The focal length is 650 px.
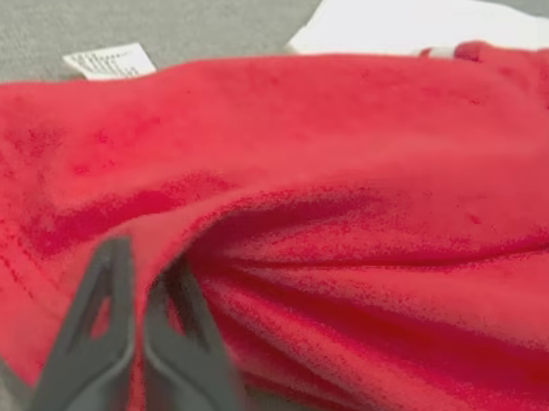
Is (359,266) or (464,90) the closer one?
(359,266)

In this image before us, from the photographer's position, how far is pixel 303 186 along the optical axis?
115 millimetres

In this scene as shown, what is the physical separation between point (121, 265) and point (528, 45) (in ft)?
0.79

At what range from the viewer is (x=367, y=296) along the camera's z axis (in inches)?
4.42

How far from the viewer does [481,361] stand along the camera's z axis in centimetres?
11.4

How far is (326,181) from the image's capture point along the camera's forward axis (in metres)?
0.12

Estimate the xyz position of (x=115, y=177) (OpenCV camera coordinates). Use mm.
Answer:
(-34, -6, 136)

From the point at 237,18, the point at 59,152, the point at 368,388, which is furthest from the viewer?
the point at 237,18

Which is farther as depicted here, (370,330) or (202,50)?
(202,50)

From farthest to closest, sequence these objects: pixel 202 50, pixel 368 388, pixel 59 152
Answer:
pixel 202 50 → pixel 59 152 → pixel 368 388

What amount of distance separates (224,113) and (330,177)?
0.04 metres

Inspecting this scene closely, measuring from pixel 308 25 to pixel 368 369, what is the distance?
0.596 feet

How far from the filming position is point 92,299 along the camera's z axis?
8.7 centimetres

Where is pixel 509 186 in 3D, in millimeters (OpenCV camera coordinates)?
(42, -3, 130)

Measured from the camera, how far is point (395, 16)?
28.7 cm

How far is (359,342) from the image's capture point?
0.12 m

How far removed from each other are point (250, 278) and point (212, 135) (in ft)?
0.14

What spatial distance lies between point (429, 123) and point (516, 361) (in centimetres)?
5.5

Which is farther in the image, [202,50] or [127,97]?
[202,50]

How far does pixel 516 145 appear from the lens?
0.464ft

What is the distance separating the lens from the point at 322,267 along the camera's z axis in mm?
116

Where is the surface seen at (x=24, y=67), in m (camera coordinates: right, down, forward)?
(-0.080, -0.045, 0.196)
